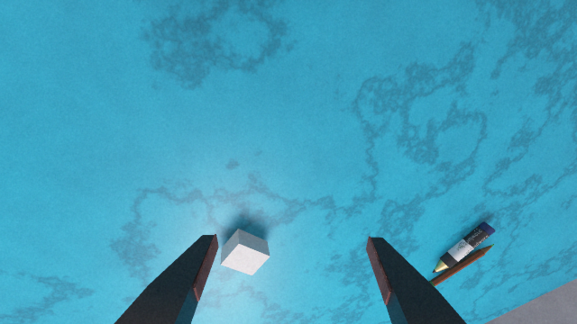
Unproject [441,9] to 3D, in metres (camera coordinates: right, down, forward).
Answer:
(0.115, -0.115, 0.177)

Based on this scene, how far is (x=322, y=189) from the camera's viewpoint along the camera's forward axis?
0.230 metres

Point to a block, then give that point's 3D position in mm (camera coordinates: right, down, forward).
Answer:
(244, 252), at (-41, 84, 219)

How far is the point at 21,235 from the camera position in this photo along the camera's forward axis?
186mm

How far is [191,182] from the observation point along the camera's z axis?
0.197 m

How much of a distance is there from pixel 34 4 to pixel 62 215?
14.7 centimetres

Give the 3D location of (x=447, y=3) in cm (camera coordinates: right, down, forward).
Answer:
(11.9, -11.9, 17.6)

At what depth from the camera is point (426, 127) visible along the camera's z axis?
8.80 inches

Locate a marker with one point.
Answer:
(464, 247)

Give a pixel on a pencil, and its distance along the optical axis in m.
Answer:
[460, 265], 0.340 m

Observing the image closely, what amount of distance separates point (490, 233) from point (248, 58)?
0.357 metres

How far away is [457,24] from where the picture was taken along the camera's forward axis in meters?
0.185

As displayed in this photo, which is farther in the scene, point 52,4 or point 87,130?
point 87,130

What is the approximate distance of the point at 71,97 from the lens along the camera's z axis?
0.500ft

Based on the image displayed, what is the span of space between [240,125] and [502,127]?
10.50 inches

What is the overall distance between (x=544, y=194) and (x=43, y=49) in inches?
20.82

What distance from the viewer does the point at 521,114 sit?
24.2 centimetres

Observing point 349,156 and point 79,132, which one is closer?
point 79,132

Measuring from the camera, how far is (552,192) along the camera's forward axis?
317 millimetres

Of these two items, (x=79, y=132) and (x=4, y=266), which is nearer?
(x=79, y=132)
